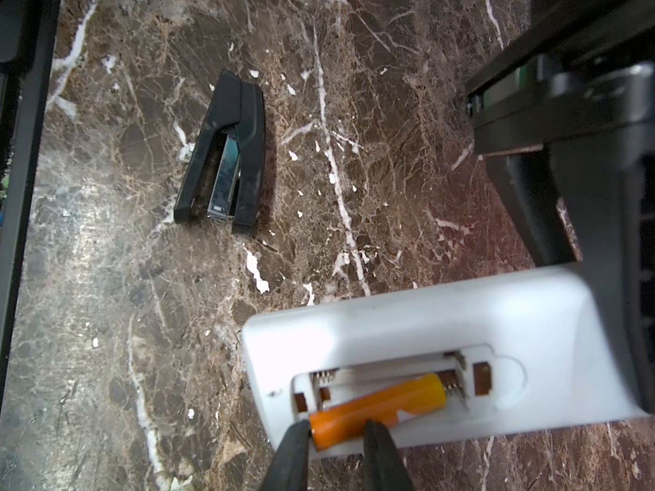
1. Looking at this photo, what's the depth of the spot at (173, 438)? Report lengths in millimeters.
198mm
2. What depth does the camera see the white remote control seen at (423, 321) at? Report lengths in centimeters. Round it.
9cm
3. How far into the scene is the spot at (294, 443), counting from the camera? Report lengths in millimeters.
79mm
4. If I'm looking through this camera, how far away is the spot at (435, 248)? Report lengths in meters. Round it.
0.29m
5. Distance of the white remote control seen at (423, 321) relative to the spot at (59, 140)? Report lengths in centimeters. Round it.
25cm
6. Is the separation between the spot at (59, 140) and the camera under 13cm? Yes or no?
no
